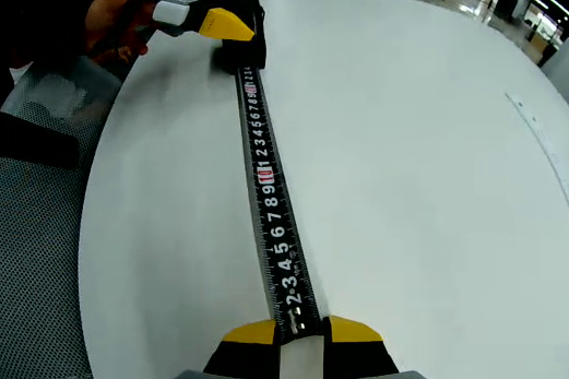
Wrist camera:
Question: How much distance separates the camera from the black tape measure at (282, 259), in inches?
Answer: It's 4.7 inches away.

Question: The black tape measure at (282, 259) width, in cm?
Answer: Around 2.2 centimetres, I'd say.

